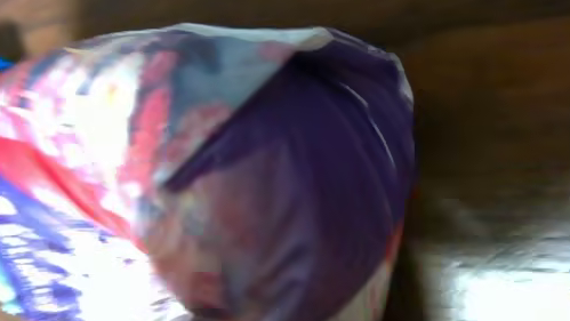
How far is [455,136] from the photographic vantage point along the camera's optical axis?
7.5 centimetres

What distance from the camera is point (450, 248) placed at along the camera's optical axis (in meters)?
0.09

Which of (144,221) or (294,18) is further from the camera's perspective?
(294,18)

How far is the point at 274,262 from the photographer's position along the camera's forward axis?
61mm

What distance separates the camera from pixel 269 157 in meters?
0.06

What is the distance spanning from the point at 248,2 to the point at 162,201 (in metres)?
0.05

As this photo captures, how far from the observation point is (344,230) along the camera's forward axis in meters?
0.06

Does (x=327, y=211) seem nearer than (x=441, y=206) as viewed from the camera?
Yes

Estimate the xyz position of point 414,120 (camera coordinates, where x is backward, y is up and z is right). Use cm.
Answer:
(-7.8, 0.8, 2.7)

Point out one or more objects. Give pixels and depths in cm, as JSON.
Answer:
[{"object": "purple packet", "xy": [198, 173], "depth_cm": 6.0}]

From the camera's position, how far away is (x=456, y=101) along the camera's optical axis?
0.07 metres

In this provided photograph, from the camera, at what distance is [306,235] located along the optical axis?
0.06 m

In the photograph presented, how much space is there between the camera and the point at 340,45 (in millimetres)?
67

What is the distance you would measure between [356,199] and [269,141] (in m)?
0.02

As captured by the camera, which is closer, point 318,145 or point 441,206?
point 318,145

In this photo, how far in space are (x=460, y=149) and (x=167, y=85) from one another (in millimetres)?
58

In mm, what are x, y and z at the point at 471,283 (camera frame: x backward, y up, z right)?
(-87, -28, 43)
